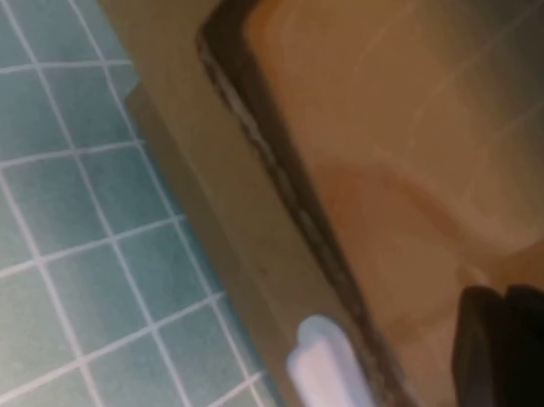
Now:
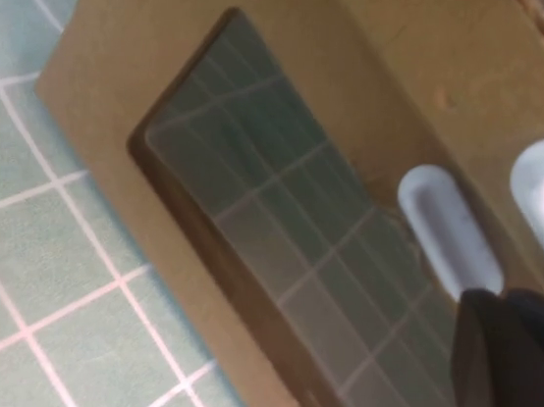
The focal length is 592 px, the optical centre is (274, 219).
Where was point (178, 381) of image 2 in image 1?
[207, 294]
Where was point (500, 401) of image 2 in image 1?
on the gripper
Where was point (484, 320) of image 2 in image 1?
on the gripper
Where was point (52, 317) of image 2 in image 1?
[128, 229]
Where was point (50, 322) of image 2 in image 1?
[127, 232]
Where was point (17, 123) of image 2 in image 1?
[111, 89]
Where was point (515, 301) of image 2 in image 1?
on the gripper
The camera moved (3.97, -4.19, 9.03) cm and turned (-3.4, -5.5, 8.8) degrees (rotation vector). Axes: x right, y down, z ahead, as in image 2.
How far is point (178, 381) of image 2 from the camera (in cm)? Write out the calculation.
In image 1: (207, 294)
Lens distortion: small
Without the rotation = (207, 294) rotated by (3.4, 5.5, -8.8) degrees = (274, 263)
Disparity in y = 263 - 381 = -118 px
Pixels from centre = 263 - 219 = 44 px
Depth = (focal length * move down - pixels from centre * move ahead) / disparity = (592 * (-4.19) - 44 * 9.03) / (-118) = (-2480.48 - 397.32) / (-118) = -2877.8 / (-118) = 24.4 cm
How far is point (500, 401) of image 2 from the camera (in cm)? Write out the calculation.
In image 1: it moves with the camera, so can't triangulate
Depth: about 7.0 cm
